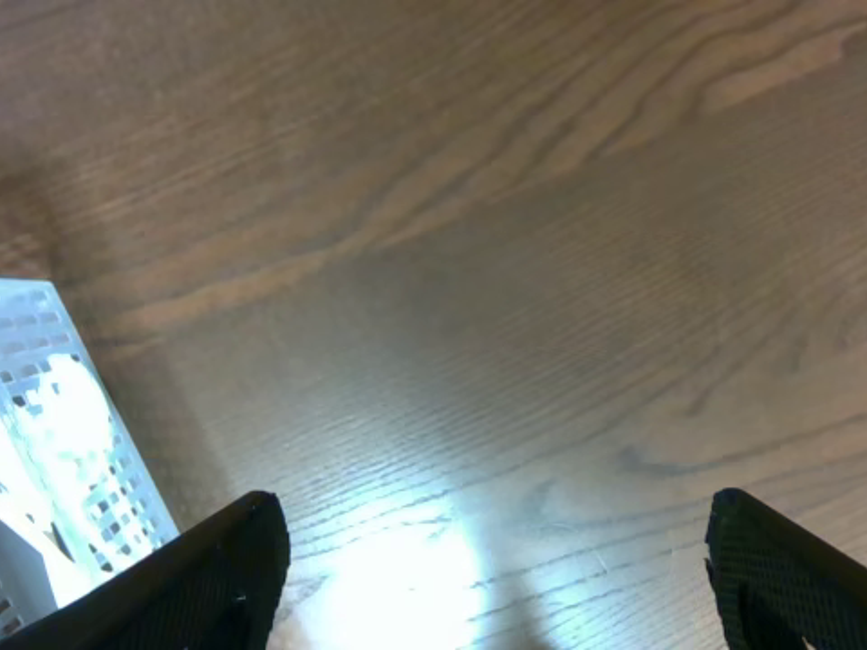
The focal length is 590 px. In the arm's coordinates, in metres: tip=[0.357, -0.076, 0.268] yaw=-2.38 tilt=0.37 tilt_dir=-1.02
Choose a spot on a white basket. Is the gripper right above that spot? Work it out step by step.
White basket: at (4, 362)
Going straight down, the gripper lands at: (452, 348)
Gap right in the image ≈ -0.219 m
Gap up in the image ≈ 0.003 m
Image right, in the arm's axes = (cos(yaw), sin(yaw)) = (cos(-2.38), sin(-2.38)) = (-0.724, -0.690)
Image up, in the arm's axes = (-sin(yaw), cos(yaw)) = (0.690, -0.724)
Move = gap right × image right + gap up × image up = -0.219 × (-0.724, -0.690) + 0.003 × (0.690, -0.724) = (0.161, 0.149) m
Goal = tip + move = (0.357, -0.076) + (0.161, 0.149) = (0.518, 0.073) m
Distance to move = √(0.161² + 0.149²) = 0.219 m
Lined up (within 0.02 m)? 0.219 ≥ 0.02, so no
